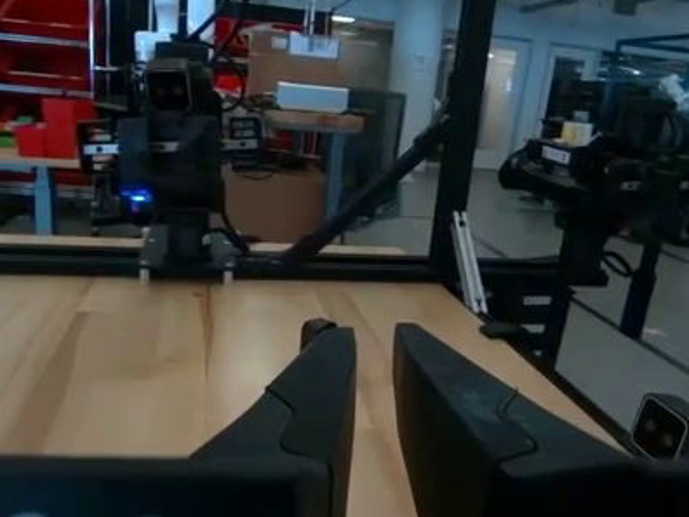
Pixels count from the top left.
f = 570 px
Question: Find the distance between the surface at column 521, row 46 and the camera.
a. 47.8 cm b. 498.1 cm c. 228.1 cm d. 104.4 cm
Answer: b.

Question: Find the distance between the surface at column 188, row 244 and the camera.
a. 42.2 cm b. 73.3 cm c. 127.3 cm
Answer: b.

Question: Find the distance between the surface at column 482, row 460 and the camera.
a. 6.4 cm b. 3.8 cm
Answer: a.

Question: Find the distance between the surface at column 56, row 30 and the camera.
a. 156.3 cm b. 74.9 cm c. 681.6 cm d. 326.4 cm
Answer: d.

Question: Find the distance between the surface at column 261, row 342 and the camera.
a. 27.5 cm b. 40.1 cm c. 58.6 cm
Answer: c.

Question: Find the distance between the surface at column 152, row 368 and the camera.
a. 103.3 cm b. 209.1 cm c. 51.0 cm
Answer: c.

